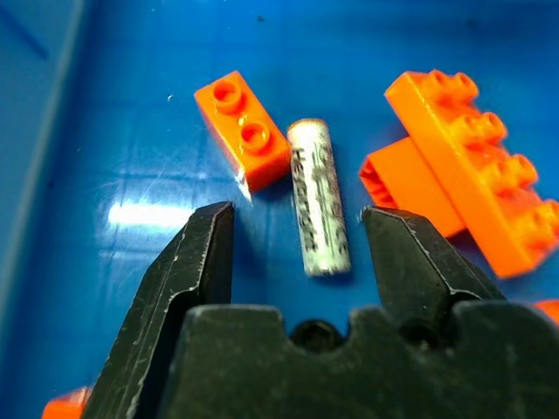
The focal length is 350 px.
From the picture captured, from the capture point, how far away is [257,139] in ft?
0.32

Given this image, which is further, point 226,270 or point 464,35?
point 464,35

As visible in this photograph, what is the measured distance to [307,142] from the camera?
4.00 inches

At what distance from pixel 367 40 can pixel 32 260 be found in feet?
0.43

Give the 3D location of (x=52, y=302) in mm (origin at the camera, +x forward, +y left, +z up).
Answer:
(95, 62, -26)

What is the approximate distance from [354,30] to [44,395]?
15.0cm

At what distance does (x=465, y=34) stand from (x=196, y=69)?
0.333ft

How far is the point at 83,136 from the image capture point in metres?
0.11

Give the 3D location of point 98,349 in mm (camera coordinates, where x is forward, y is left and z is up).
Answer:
(91, 47, -38)

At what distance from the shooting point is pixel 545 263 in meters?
0.10

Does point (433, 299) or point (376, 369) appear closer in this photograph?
point (376, 369)

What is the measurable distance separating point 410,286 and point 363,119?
0.193 ft

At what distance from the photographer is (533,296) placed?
100mm

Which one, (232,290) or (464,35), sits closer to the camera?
(232,290)

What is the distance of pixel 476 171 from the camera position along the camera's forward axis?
86mm

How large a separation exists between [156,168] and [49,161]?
1.27 inches

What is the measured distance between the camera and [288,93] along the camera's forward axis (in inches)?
4.67

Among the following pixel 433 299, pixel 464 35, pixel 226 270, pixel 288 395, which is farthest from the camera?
pixel 464 35

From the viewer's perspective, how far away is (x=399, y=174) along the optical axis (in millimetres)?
95

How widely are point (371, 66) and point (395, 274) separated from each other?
7.4cm

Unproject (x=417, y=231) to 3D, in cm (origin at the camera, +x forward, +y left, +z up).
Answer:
(8.6, -3.6, -0.6)

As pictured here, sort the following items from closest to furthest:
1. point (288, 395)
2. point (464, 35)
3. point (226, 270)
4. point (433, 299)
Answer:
point (288, 395), point (433, 299), point (226, 270), point (464, 35)

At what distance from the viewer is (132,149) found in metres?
0.11
